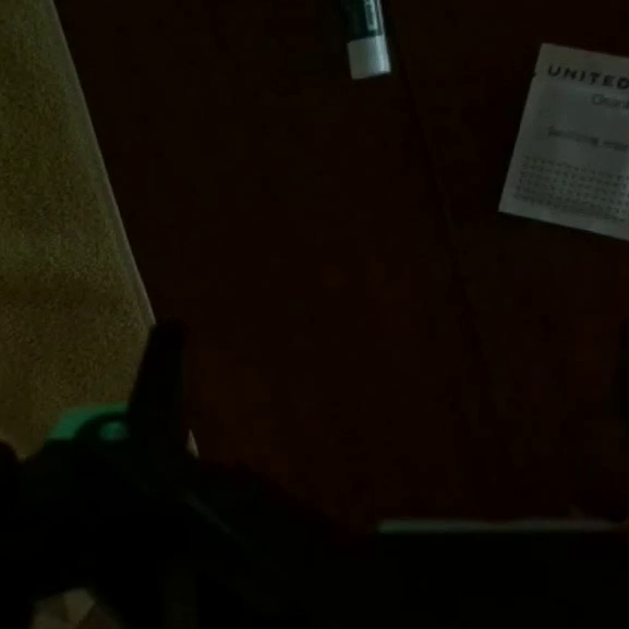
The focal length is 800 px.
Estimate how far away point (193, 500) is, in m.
0.09
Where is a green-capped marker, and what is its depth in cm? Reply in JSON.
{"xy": [366, 41], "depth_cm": 37.8}
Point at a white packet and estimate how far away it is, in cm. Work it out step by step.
Position in the image: (604, 98)
Endpoints: (570, 226), (615, 57)
Size in pixels = √((615 − 570)² + (226 − 57)²) = 175 px
Physical size ≈ 7.9 cm
Distance = focal length × physical size / size in pixels = 800 × 7.9 / 175 = 36.1 cm
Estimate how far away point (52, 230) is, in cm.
44.9
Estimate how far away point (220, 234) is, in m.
0.43
